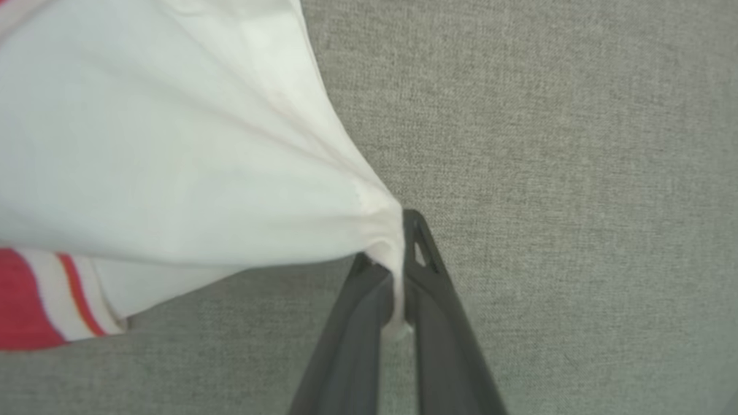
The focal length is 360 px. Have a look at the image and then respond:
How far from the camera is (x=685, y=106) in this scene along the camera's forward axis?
0.468 ft

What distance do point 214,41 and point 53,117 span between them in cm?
4.6

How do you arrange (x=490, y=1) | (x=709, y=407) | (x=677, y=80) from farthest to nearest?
(x=709, y=407)
(x=677, y=80)
(x=490, y=1)

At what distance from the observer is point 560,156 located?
0.431ft

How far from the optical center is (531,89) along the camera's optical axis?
0.126 meters

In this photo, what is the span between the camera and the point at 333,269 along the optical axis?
0.390ft

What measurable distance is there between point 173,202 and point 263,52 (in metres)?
0.049

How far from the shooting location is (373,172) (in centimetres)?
11.6

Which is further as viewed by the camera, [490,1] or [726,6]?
[726,6]

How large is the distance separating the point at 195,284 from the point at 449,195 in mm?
86

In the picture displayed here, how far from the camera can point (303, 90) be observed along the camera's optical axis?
4.10 inches

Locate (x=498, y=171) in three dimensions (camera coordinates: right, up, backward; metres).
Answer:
(0.047, 0.013, -0.127)

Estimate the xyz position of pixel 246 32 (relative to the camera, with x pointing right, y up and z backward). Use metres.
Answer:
(-0.035, 0.050, -0.100)

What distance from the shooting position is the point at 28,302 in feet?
0.329

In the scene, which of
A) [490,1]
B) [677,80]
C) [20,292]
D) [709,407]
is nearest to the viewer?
[20,292]

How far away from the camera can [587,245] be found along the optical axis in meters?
0.138

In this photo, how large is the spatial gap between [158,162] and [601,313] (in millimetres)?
168

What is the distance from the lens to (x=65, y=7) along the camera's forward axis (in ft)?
0.301

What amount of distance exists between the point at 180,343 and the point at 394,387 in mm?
75

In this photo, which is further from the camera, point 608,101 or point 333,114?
point 608,101

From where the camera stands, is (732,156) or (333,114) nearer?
(333,114)

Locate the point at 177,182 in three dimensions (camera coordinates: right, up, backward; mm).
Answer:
(-52, 7, -100)

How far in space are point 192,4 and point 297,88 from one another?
36mm
